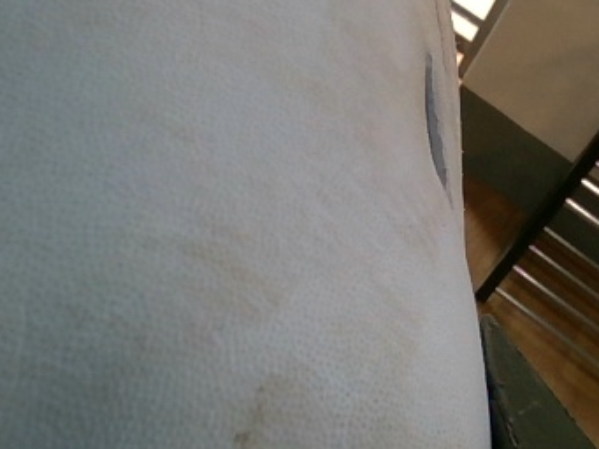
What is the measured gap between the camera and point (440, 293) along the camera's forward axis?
7.5cm

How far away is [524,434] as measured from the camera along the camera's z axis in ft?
0.230

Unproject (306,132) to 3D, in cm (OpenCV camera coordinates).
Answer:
(0.1, -0.9, 6.6)

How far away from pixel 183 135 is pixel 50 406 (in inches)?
0.93

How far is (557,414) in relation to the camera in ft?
0.240

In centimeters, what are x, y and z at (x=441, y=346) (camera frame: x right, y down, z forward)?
(1.5, 1.3, 7.3)

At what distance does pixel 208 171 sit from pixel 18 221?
0.015 metres

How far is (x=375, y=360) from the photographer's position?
6.4cm

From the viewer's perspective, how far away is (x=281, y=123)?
65 mm

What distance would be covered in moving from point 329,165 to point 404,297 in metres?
0.015

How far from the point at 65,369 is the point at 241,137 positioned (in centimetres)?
2.3

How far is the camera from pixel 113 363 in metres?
0.058

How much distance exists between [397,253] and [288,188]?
1.4 centimetres

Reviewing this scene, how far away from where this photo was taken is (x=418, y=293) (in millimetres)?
72

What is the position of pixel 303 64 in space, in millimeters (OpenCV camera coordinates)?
(0, -16, 69)

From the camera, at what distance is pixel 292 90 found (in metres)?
0.067

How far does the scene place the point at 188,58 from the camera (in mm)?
63
